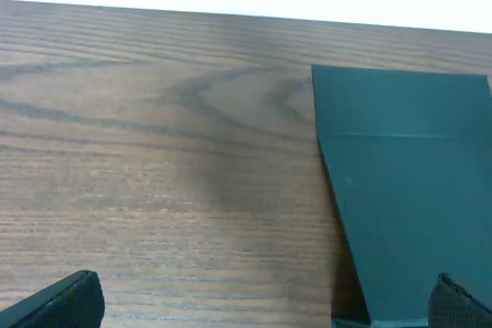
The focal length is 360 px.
Query: If the end effector travels 4 inches straight along where it's pointed, does it stop short of the lid at column 448, row 210?
Result: yes
Query: Is the lid at column 448, row 210 positioned to the left or right of the gripper in this frame?
Result: right
